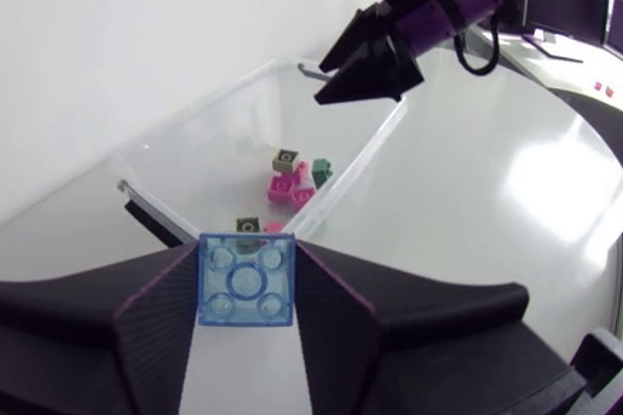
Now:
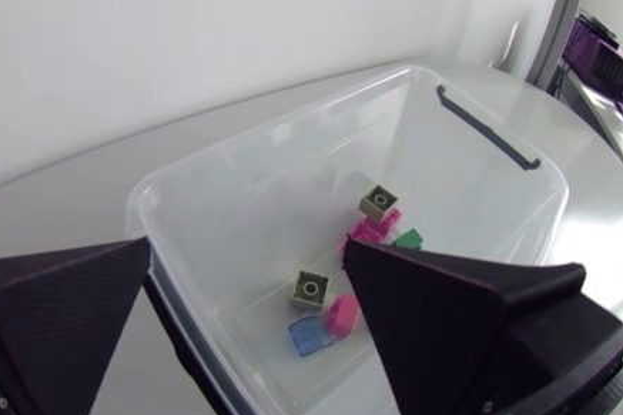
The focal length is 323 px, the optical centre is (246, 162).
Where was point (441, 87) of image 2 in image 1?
[300, 65]
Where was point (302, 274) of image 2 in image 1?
[239, 220]
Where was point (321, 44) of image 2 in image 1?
[227, 65]
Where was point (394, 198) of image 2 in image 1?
[296, 153]
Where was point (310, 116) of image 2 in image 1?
[207, 103]
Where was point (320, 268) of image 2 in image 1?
[251, 213]
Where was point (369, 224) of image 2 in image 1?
[284, 175]
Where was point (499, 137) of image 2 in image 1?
hidden
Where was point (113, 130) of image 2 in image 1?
[80, 166]
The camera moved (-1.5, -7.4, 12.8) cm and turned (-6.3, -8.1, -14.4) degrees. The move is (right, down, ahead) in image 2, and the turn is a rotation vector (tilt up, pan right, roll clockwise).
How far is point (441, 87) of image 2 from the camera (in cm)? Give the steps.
In image 1: (300, 65)
Lens distortion: too large to triangulate
Depth ≈ 25.3 cm
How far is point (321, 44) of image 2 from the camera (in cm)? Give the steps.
In image 1: (227, 65)
Lens distortion: too large to triangulate
Depth ≈ 53.5 cm
